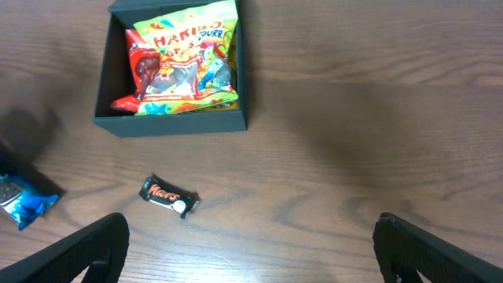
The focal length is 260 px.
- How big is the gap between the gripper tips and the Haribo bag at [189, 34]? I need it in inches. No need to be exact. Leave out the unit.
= 13
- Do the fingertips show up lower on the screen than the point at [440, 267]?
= no
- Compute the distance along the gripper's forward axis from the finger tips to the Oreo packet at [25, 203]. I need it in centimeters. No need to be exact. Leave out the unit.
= 20
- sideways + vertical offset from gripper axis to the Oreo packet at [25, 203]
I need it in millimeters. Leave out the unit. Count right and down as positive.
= -307, 150
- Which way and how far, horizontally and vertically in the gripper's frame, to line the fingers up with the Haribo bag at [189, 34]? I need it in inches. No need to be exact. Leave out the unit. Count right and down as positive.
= -3, -2
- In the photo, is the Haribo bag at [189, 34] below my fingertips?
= no
